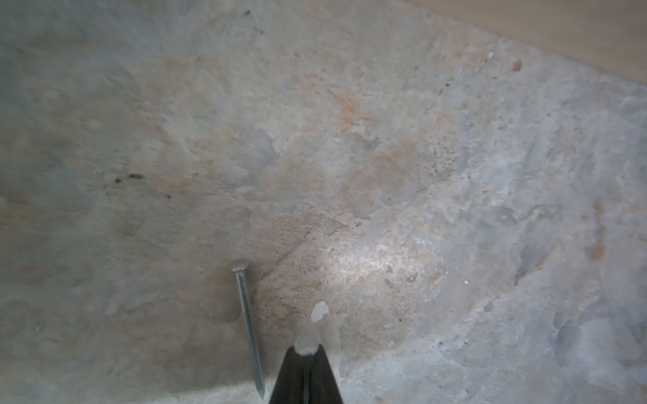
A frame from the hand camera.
Between point (542, 119) and the loose nail at (248, 326), how far is it? Use a full sentence.
Answer: The vector from the loose nail at (248, 326) to point (542, 119) has a length of 140 mm.
Quick one: depth of the loose nail at (248, 326)? Use a full sentence.
Answer: Measured from the camera, the loose nail at (248, 326) is 94 mm away.
What is the depth value of point (95, 16)? Use a full sentence.
Answer: Point (95, 16) appears at a camera distance of 69 mm.
